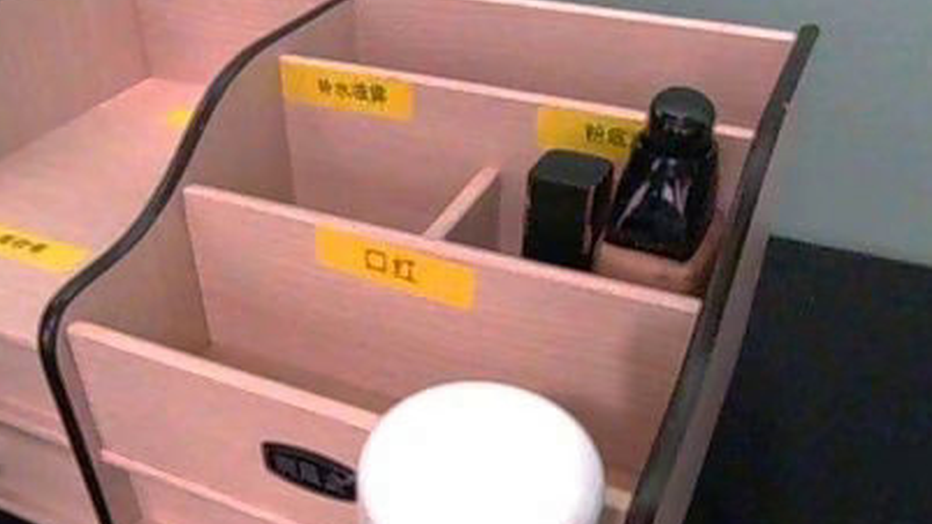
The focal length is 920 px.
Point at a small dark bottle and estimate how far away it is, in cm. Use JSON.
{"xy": [661, 214], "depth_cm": 23.6}
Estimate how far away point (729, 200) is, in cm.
26.3
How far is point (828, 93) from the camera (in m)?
0.407
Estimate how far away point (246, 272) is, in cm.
28.7
